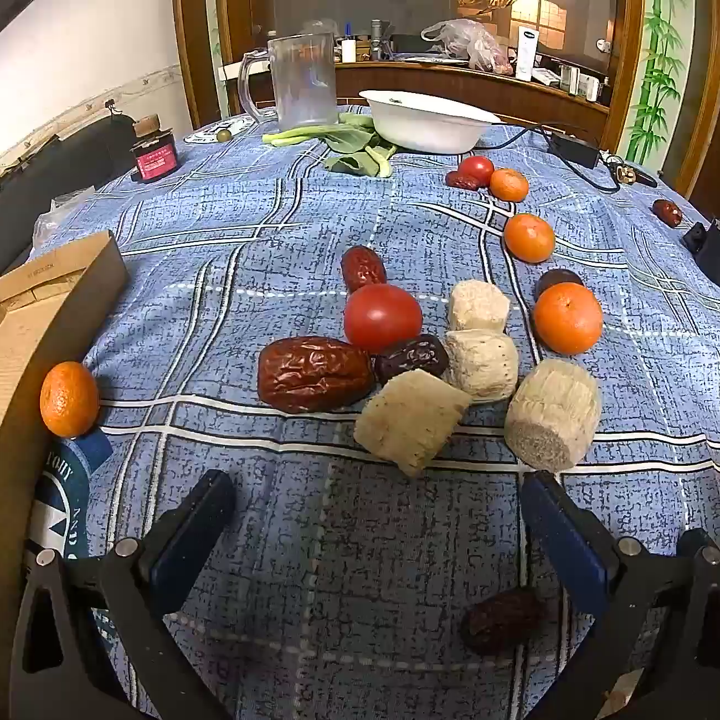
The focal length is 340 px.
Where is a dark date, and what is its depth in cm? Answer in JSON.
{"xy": [412, 357], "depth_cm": 11.9}
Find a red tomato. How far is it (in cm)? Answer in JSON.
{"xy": [382, 317], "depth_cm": 13.1}
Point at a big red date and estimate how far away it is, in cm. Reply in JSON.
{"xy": [315, 374], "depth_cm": 11.5}
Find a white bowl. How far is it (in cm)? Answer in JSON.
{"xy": [427, 125], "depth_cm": 25.5}
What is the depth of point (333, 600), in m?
0.088
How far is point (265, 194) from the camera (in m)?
0.231
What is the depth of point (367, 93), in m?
0.281
